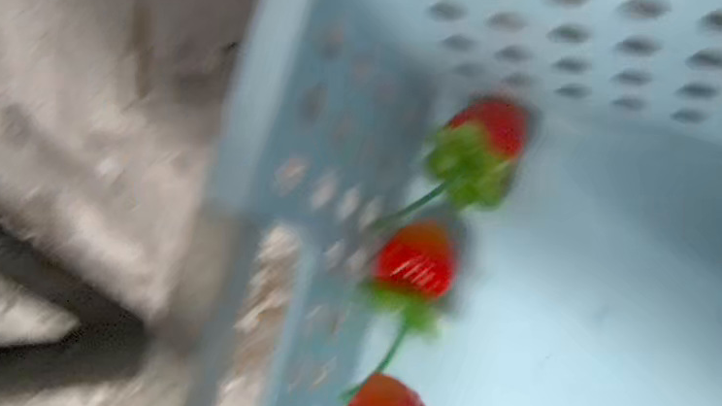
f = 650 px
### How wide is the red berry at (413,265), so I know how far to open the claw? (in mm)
22 mm

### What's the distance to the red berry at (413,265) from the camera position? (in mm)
194 mm

